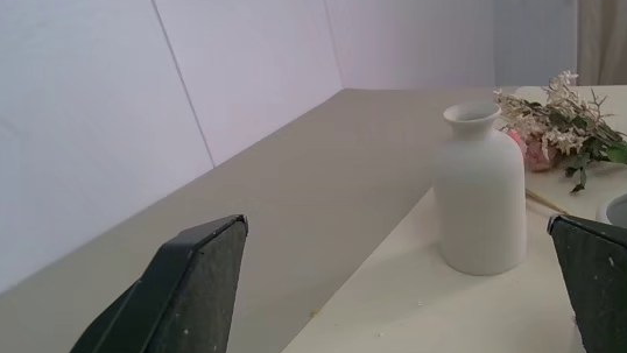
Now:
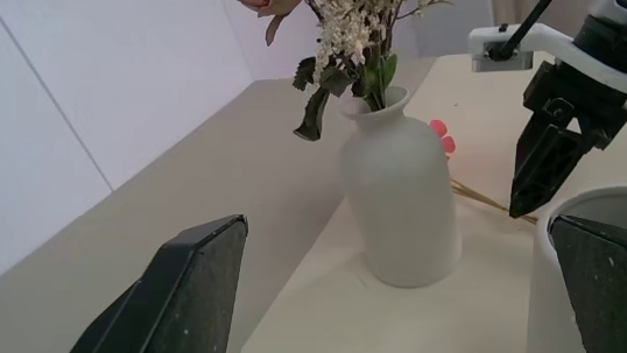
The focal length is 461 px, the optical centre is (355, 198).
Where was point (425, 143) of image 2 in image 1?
[509, 151]
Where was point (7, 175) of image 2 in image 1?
[136, 141]
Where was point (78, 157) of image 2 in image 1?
[191, 134]
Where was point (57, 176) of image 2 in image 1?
[172, 148]
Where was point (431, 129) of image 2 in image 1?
[514, 143]
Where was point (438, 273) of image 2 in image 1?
[503, 267]
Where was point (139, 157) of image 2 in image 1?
[238, 142]
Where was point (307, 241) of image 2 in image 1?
[386, 229]
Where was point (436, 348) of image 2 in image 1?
[495, 326]
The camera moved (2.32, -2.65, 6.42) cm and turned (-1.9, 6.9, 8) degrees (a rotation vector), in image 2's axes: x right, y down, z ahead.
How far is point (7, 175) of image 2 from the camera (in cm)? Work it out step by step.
In image 1: (136, 141)
Lens distortion: too large to triangulate
Depth by eye: about 58.1 cm
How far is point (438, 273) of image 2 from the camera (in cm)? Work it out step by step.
In image 1: (503, 267)
Lens distortion: small
Corrected for the turn = (503, 267) rotated by (1.9, -6.9, -8) degrees = (450, 233)
Parallax in y = 233 - 273 = -40 px
Pixels from centre = 233 - 198 = 35 px
Depth = (focal length * move down - pixels from centre * move ahead) / parallax = (461 * (-2.65) - 35 * 6.42) / (-40) = (-1221.65 - 224.7) / (-40) = -1446.35 / (-40) = 36.2 cm
